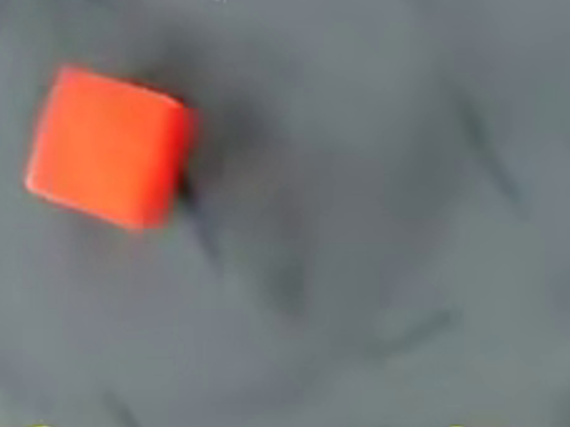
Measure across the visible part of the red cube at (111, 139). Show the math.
Physical size ≈ 3.0 cm
Opposite edges: (90, 211), (129, 84)
Size in the image = √((129 - 90)² + (211 - 84)²) = 133 px
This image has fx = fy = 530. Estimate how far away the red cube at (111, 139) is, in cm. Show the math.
Distance = focal length × physical size / size in the image = 530 × 3.0 / 133 = 12.0 cm
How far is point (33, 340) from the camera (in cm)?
14.8
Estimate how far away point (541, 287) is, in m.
0.147
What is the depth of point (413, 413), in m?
0.151
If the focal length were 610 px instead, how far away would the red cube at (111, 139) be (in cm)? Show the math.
Distance = focal length × physical size / size in the image = 610 × 3.0 / 133 = 13.8 cm
